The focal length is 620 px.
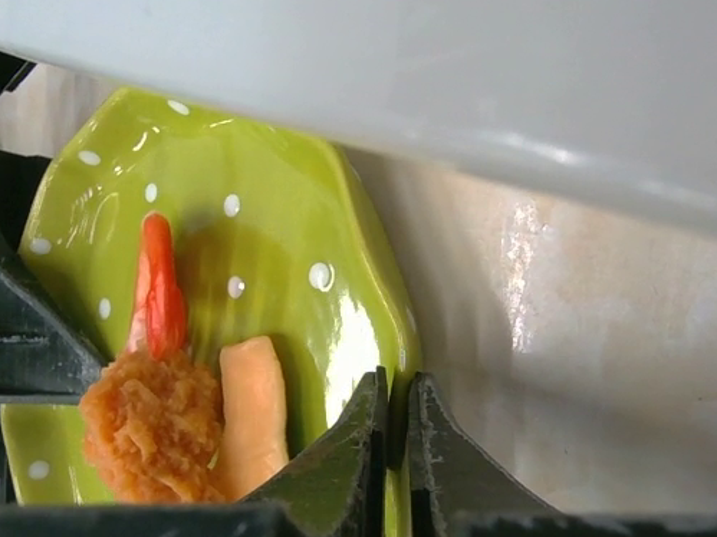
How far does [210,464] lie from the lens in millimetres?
184

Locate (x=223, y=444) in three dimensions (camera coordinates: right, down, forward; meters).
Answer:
(-0.039, 0.052, 0.184)

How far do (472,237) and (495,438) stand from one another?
4.9 cm

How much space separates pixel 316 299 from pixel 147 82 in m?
0.079

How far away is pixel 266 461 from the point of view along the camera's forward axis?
17.5 cm

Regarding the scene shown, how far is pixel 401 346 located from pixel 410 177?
0.047 m

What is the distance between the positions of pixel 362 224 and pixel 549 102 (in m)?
0.054

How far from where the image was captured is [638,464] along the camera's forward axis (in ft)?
0.397

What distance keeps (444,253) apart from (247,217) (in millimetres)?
70

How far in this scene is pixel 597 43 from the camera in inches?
4.74

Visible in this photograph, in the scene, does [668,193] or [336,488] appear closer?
[336,488]

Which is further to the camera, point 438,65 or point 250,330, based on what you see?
point 250,330

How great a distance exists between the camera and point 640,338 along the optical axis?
0.397 feet

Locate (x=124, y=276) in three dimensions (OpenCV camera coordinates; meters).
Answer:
(-0.086, 0.003, 0.240)

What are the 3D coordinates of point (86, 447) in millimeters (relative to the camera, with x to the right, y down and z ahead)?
(-77, 51, 183)

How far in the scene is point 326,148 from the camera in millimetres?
167

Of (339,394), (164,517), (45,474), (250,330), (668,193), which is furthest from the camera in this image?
(45,474)

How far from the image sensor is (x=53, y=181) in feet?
0.814

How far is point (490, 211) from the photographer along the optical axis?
14.7 centimetres

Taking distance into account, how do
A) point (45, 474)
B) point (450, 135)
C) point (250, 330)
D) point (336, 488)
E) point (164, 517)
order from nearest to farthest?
1. point (164, 517)
2. point (336, 488)
3. point (450, 135)
4. point (250, 330)
5. point (45, 474)

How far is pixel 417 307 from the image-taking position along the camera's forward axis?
0.164 m

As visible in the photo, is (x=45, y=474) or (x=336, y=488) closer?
(x=336, y=488)
